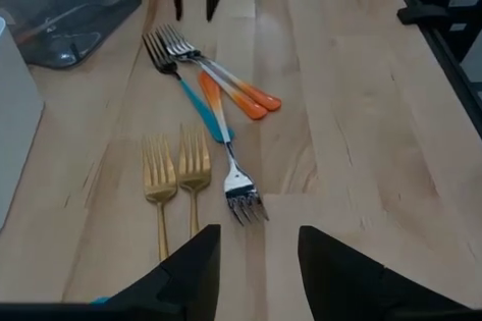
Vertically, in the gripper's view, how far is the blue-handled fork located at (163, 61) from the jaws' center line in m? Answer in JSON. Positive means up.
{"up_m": 0.061}
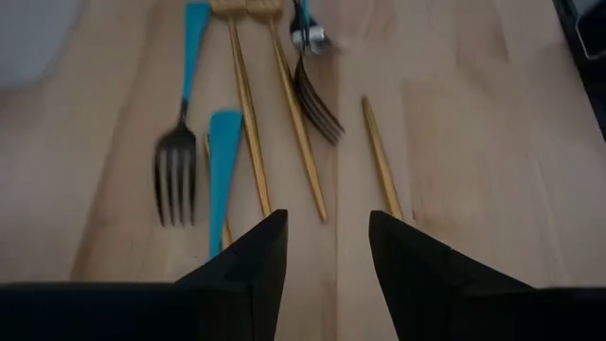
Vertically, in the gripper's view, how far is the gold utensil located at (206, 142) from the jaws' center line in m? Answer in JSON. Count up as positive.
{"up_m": 0.008}
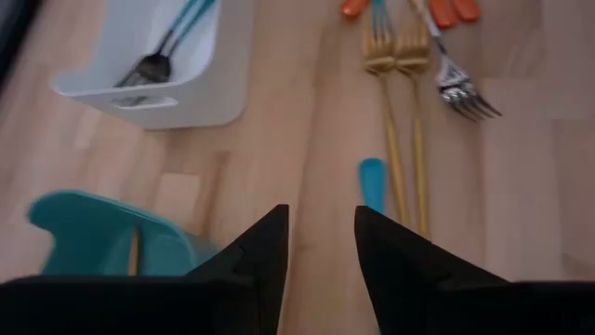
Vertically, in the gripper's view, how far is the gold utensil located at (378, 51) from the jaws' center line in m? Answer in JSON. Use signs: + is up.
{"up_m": 0.063}
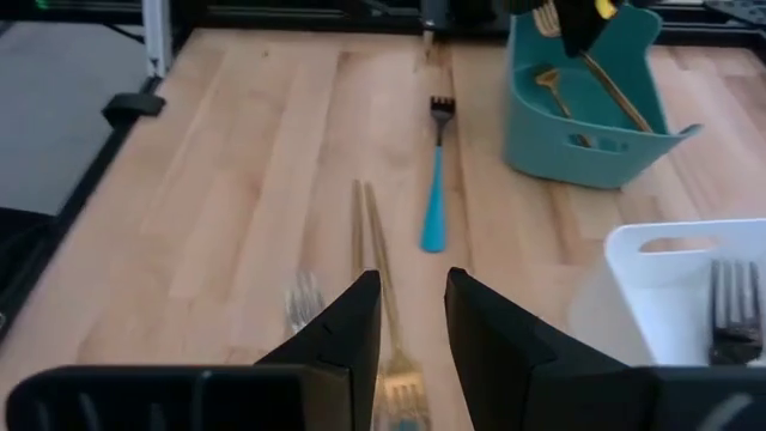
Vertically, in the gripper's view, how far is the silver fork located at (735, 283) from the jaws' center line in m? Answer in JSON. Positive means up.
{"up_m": -0.077}
